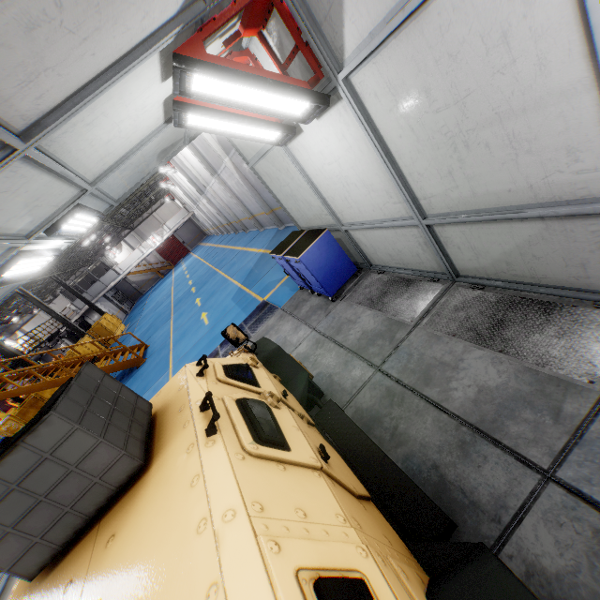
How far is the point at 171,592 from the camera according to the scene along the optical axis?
942mm

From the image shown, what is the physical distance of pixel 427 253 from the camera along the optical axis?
14.1 feet

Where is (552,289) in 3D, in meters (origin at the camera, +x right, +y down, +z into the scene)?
(2.64, -0.11, 3.13)

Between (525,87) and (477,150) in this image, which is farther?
(477,150)

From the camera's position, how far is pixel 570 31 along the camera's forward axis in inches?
66.6

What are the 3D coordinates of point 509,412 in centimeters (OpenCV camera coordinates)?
(184, 99, 263)

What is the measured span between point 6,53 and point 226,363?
2.36 metres

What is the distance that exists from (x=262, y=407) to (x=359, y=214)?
377 centimetres

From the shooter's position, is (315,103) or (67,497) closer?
(67,497)

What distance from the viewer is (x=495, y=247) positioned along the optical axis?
3289mm

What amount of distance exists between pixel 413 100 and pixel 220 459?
3.16 meters

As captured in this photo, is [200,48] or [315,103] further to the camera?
[315,103]

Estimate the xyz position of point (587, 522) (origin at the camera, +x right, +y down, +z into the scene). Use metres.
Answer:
(1.83, 1.42, 1.91)

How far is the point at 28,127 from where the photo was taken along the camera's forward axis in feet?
7.16

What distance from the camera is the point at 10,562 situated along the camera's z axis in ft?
4.59

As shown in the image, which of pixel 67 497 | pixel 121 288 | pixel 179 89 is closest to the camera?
pixel 67 497

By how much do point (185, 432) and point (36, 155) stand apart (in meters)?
2.54

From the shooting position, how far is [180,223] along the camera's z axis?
127ft

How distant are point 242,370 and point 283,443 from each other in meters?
1.10

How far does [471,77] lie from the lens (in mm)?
2225

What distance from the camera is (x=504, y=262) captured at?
336 centimetres

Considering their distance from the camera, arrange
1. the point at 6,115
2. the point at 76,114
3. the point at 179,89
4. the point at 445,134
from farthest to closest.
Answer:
the point at 179,89
the point at 445,134
the point at 76,114
the point at 6,115

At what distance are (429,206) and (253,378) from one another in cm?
281
